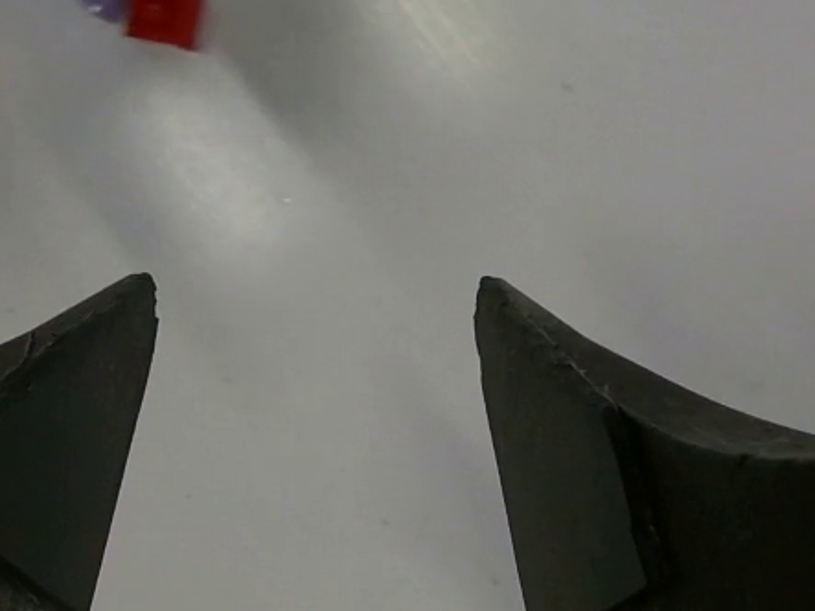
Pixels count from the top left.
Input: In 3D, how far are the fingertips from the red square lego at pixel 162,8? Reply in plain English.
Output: The fingertips are 261 mm from the red square lego at pixel 162,8.
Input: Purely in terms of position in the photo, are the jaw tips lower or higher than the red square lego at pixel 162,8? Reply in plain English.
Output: In the photo, the jaw tips appear lower than the red square lego at pixel 162,8.
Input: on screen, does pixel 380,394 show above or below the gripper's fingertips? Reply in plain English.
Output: In the picture, pixel 380,394 is below the gripper's fingertips.
